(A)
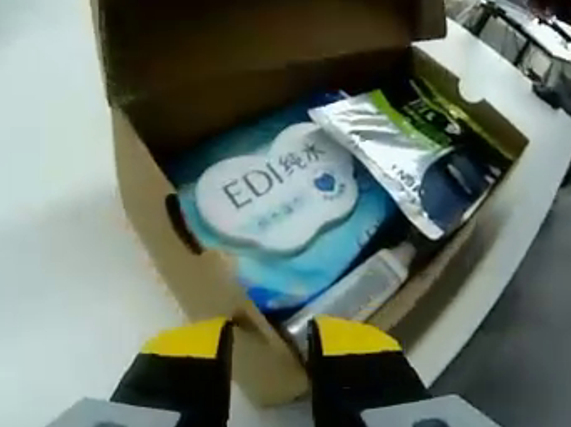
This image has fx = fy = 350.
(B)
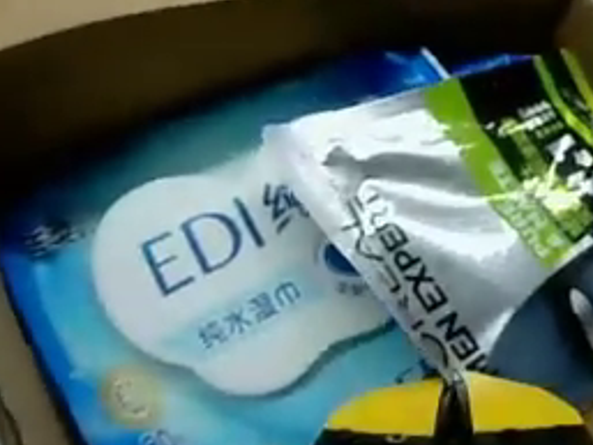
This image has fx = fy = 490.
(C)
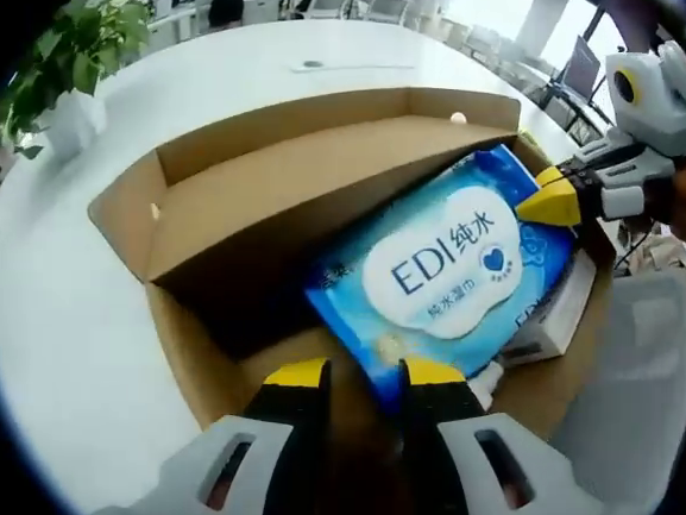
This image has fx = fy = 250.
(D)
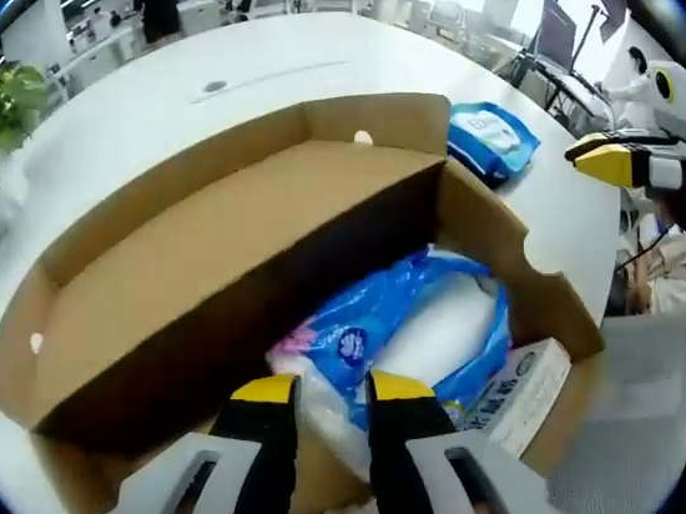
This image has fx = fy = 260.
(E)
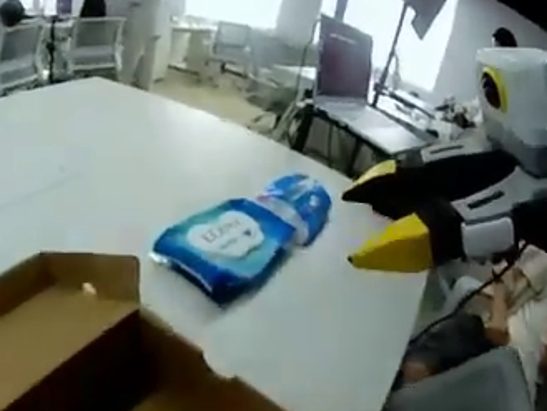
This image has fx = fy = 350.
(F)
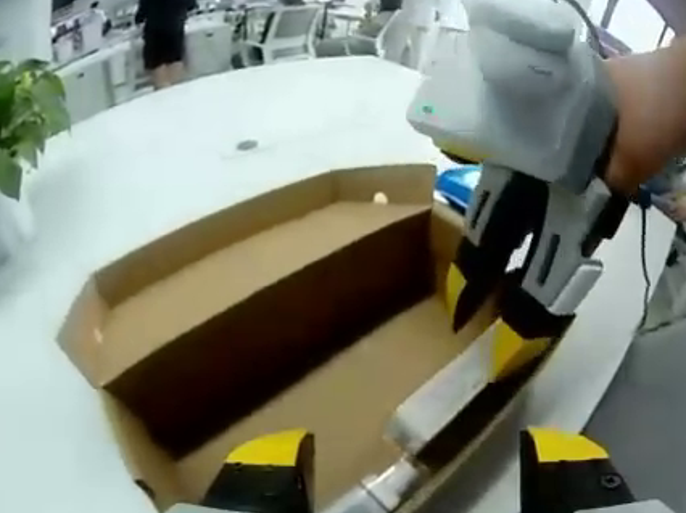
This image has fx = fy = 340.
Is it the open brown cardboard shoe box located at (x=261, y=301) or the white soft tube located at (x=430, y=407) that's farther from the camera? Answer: The open brown cardboard shoe box is further.
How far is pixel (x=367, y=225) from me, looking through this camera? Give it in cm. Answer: The camera is 27.6 centimetres from pixel (x=367, y=225).
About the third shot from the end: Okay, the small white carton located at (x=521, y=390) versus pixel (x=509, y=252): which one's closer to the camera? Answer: That's the small white carton located at (x=521, y=390).
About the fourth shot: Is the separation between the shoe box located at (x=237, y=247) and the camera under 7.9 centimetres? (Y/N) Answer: N
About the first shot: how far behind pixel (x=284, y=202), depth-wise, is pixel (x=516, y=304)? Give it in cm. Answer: by 4.6 centimetres
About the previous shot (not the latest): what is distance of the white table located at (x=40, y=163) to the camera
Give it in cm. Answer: Estimated at 53.7 centimetres.
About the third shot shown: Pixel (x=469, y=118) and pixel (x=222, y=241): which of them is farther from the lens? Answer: My answer is pixel (x=469, y=118).
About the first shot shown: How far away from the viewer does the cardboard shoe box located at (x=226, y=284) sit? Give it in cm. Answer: I'd say 12.4 centimetres.
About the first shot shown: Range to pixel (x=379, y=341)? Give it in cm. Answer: Depth: 9.6 centimetres.
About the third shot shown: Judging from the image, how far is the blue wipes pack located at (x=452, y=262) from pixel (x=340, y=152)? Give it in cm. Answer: Just about 9.9 centimetres.
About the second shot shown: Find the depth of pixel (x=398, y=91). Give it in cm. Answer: Close to 17.1 centimetres.
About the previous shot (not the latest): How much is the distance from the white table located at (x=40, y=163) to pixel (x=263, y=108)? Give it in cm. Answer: ~226.8 centimetres
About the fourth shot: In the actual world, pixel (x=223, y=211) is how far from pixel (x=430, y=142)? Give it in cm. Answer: About 12.9 centimetres.
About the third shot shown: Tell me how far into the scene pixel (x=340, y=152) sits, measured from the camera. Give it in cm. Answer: Depth: 15.5 centimetres.
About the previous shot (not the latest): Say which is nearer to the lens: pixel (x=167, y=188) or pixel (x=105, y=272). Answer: Going with pixel (x=105, y=272).
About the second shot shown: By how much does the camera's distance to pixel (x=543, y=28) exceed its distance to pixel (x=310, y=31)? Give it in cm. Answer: Around 7.0 centimetres, I think.
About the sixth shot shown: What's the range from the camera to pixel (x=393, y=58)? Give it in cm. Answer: Roughly 325.6 centimetres.
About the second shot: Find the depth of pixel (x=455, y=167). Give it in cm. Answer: 15.0 centimetres from the camera.
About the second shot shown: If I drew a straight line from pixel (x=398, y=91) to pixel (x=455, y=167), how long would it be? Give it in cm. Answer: Somewhere around 4.0 centimetres.
